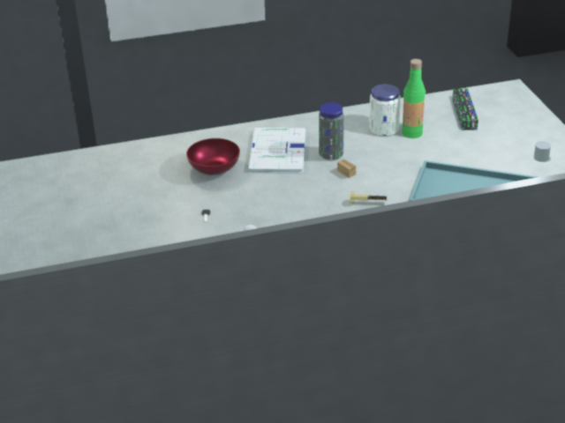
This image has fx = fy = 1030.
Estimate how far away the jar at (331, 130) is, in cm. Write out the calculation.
Real span ≈ 15.8 cm
Opposite edges: (331, 103), (331, 159)
Span in pixels = 159 - 103 = 56 px
Depth = focal length * real span / span in pixels = 1030 * 15.8 / 56 = 290.6 cm
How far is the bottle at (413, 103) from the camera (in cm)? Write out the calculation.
Real span ≈ 23.5 cm
Opposite edges: (412, 138), (416, 59)
Span in pixels = sqrt((416 - 412)^2 + (138 - 59)^2) = 79 px
Depth = focal length * real span / span in pixels = 1030 * 23.5 / 79 = 306.4 cm
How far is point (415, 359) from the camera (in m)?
2.363
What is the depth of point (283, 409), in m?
2.342
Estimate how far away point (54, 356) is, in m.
2.078
